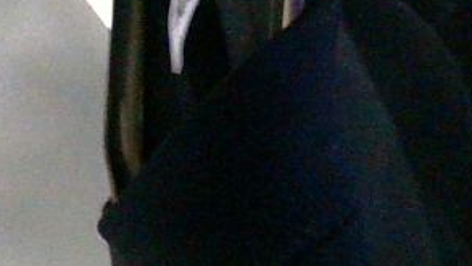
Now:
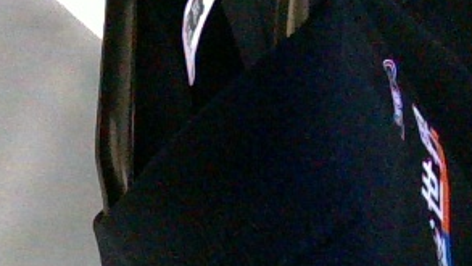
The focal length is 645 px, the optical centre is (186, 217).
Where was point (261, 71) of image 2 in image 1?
on the gripper
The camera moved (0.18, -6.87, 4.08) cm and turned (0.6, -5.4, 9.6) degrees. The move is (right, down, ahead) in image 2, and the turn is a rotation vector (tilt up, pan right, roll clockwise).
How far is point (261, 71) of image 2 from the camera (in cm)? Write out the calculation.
Same point in image 1: it moves with the camera, so can't triangulate
Depth by eye ≈ 7.5 cm
